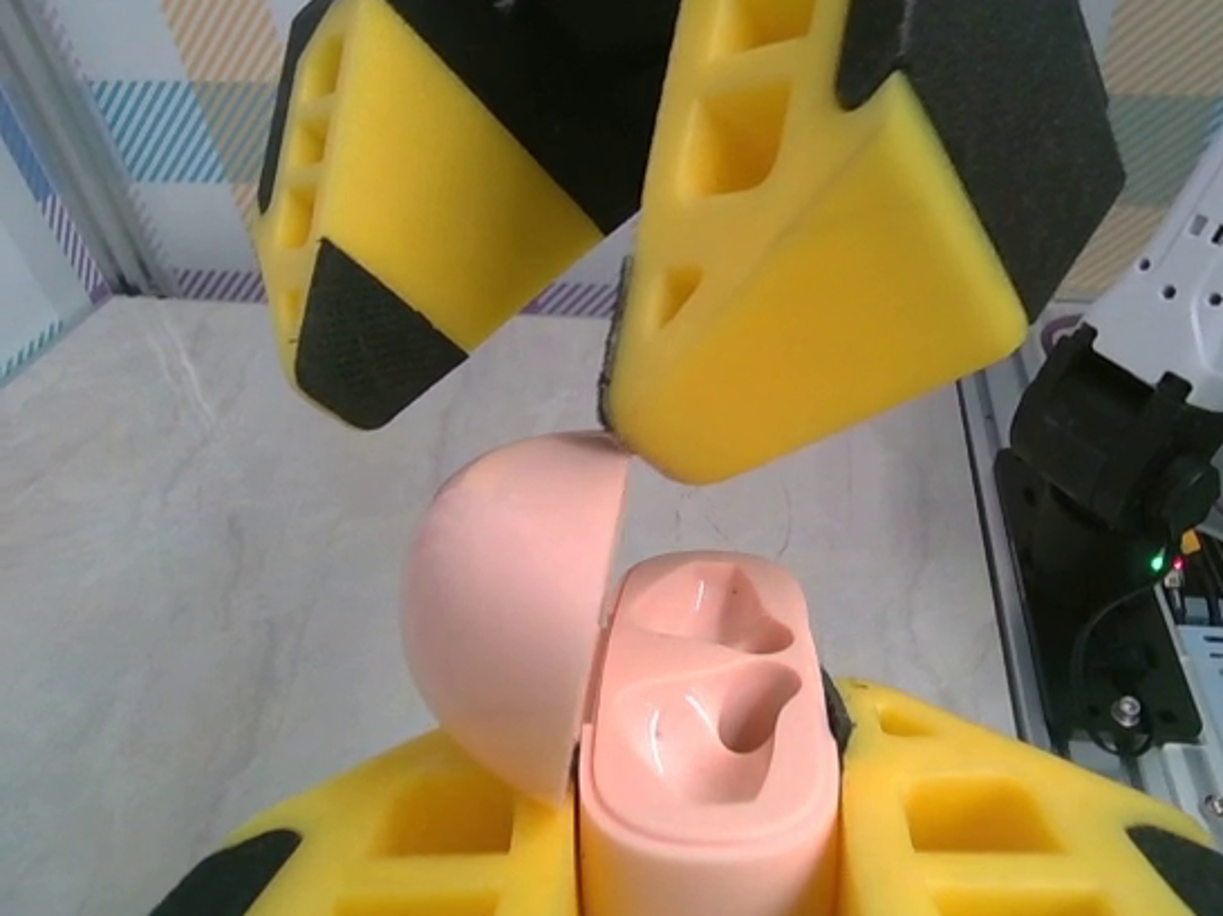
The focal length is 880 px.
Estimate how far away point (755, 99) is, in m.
0.076
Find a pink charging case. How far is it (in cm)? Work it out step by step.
Position in the image: (688, 702)
Edges: (451, 733), (815, 657)
Apparent size = √((815 - 451)² + (733 - 657)²) = 372 px
Real size ≈ 3.0 cm
Distance = focal length × real size / apparent size = 880 × 3.0 / 372 = 7.1 cm
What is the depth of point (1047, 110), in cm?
8.3
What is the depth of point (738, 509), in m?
0.539
